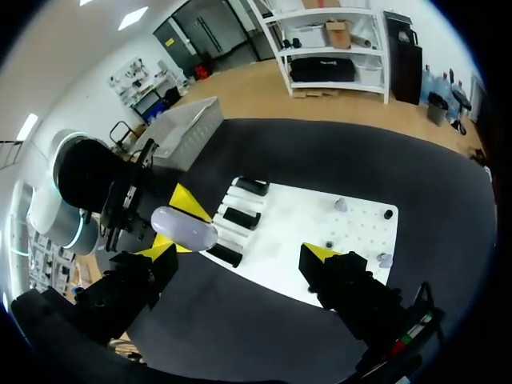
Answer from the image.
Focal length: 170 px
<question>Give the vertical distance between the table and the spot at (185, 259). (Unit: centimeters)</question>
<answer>0.0 centimetres</answer>
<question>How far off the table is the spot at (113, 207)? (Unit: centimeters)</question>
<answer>18.2 centimetres</answer>
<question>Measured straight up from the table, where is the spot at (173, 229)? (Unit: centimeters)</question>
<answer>15.9 centimetres</answer>
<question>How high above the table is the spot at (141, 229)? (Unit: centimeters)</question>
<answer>14.9 centimetres</answer>
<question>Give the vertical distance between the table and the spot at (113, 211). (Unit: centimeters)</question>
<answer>18.0 centimetres</answer>
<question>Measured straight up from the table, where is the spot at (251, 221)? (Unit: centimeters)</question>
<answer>2.2 centimetres</answer>
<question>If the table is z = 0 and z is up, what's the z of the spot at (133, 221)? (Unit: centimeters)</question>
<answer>15.7 centimetres</answer>
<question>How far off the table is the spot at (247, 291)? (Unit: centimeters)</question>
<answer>0.0 centimetres</answer>
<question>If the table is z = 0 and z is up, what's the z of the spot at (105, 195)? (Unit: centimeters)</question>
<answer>19.3 centimetres</answer>
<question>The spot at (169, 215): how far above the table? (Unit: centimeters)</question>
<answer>16.3 centimetres</answer>
